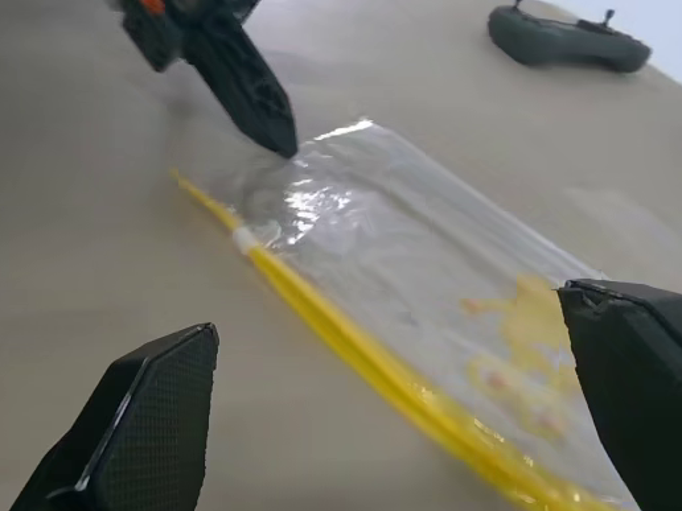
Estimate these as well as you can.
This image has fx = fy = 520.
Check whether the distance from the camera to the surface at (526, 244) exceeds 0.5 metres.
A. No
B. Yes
A.
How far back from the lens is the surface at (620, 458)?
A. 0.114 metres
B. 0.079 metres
B.
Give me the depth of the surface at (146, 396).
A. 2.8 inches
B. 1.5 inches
A.
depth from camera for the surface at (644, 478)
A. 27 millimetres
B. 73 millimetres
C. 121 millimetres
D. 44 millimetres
B.
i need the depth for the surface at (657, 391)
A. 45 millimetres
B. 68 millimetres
B.
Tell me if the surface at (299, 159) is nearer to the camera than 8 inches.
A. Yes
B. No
B.
